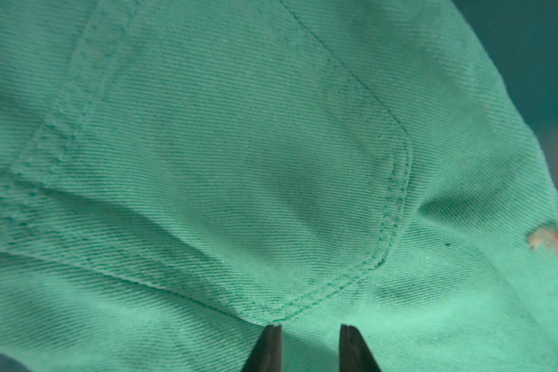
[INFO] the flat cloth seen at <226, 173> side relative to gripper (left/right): Left.
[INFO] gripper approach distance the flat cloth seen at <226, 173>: 1.4 inches.
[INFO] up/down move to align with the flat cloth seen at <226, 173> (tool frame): 1.9 inches up.
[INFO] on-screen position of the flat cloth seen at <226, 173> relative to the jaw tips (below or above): Above.
